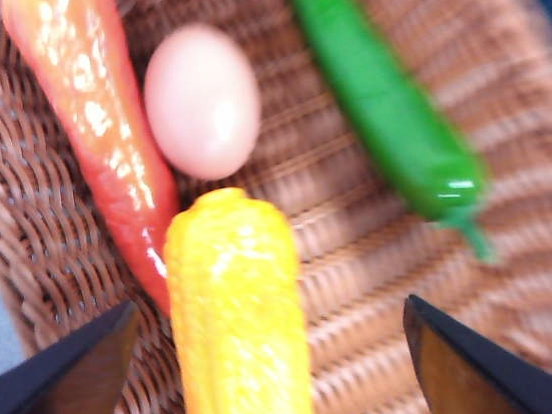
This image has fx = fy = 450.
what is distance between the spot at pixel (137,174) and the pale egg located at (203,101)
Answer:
1.4 inches
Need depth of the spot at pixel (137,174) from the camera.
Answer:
6.6 inches
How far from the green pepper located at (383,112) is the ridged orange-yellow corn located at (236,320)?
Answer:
3.8 inches
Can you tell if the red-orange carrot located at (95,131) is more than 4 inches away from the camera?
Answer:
yes
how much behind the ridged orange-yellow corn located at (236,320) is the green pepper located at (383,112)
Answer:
1.3 inches
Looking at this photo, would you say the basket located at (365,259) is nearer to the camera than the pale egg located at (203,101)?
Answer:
no
